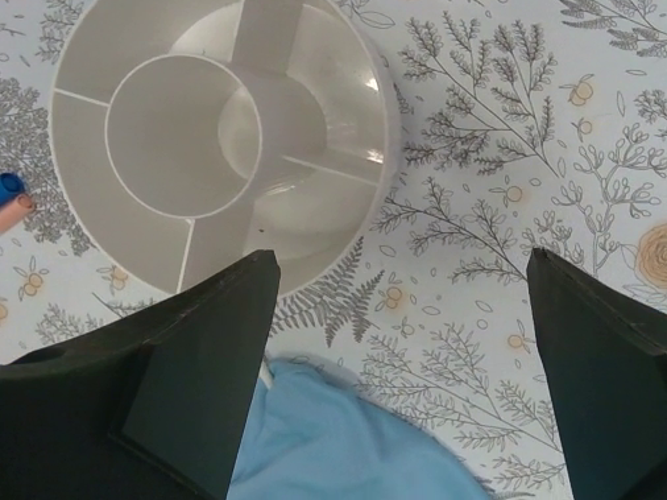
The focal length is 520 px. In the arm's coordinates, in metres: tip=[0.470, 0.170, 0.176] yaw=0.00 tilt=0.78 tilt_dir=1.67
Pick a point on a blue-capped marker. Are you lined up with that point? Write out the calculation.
Blue-capped marker: at (5, 185)
Spot straight below the gripper: (429, 201)
Offset right in the image ≈ -0.265 m
Offset up in the image ≈ 0.007 m
Image right, in the arm's axes = (cos(yaw), sin(yaw)) = (cos(0.00), sin(0.00)) = (1.000, 0.000)
Image up, in the arm's axes = (-sin(yaw), cos(yaw)) = (0.000, 1.000)
Move = offset right × image right + offset up × image up = -0.265 × (1.000, 0.000) + 0.007 × (0.000, 1.000) = (-0.265, 0.007) m
Target = tip + move = (0.470, 0.170) + (-0.265, 0.007) = (0.205, 0.177) m
Length of the move = √((-0.265)² + 0.007²) = 0.265 m
Lined up (within 0.02 m)? 0.265 ≥ 0.02, so no
